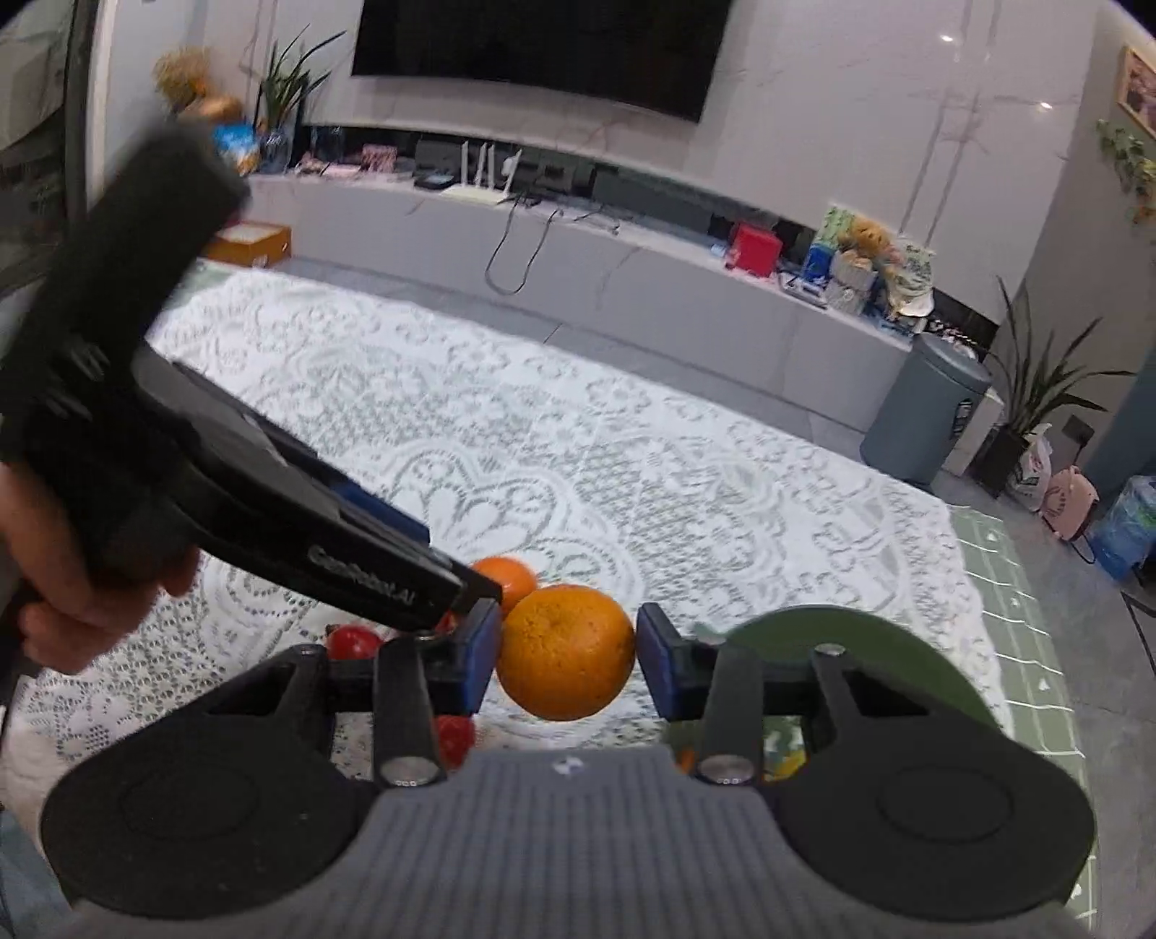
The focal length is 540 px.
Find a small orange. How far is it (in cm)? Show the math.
Position in the image: (568, 640)
Opposite edges: (555, 720), (579, 585)
Span in pixels = √((579 − 555)² + (720 − 585)²) = 137 px
True span ≈ 3.8 cm
Depth = focal length × true span / span in pixels = 540 × 3.8 / 137 = 15.0 cm
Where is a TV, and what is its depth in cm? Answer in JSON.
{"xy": [644, 53], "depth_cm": 116.9}
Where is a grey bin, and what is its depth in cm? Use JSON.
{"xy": [929, 405], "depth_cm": 117.2}
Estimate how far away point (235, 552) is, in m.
0.100
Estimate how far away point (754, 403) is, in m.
1.479
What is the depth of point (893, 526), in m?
0.437
